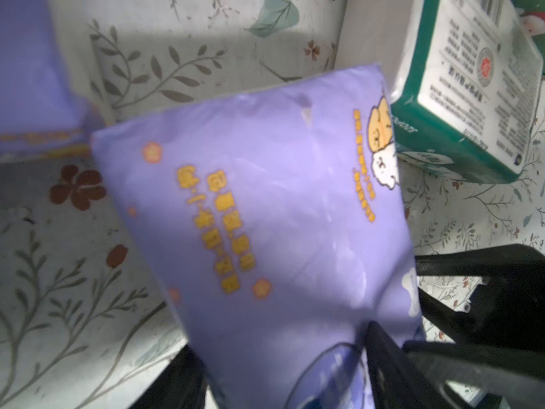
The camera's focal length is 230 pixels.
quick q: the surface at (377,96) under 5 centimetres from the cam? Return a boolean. false
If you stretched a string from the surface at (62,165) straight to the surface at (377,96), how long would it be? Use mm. 119
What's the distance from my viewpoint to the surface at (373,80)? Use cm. 8
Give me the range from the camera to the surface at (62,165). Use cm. 9
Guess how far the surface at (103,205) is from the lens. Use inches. 4
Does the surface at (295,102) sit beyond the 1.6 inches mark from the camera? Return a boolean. true
